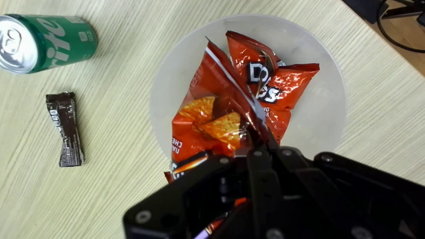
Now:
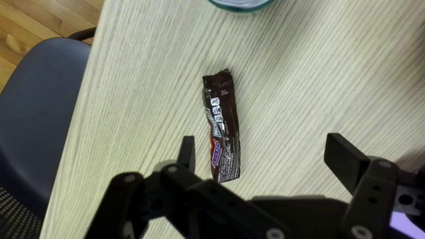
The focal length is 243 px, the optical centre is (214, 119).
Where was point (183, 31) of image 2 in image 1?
hidden
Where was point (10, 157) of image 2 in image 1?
out of view
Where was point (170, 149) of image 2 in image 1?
[37, 139]
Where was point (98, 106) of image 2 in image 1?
out of view
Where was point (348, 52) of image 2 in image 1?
[147, 93]
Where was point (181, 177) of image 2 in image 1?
on the gripper
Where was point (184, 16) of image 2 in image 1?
hidden
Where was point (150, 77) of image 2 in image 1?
[22, 86]
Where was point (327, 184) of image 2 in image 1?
[143, 178]
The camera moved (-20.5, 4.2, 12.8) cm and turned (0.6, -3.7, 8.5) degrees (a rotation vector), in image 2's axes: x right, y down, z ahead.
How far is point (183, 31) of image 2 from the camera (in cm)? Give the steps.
Same point in image 1: hidden, so can't triangulate
Depth by eye: about 24.4 cm
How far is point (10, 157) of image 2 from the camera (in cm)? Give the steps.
Same point in image 1: out of view, so can't triangulate
Depth by eye: about 68.0 cm
